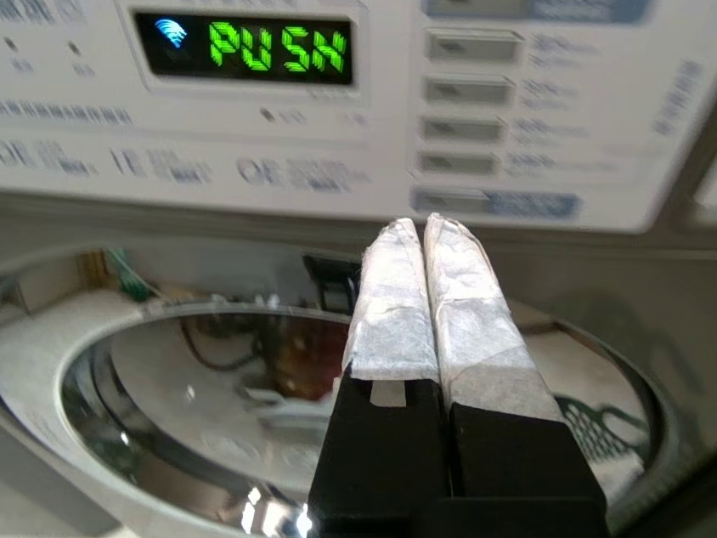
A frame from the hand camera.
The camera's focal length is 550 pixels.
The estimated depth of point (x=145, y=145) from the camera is 203mm.
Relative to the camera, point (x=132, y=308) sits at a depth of 318mm.
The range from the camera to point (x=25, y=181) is 227mm.
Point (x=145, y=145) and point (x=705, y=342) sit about 272mm from each other.
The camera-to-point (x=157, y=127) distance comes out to 195mm.
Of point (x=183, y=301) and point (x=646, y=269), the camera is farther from point (x=183, y=301).
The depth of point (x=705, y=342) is 267mm.
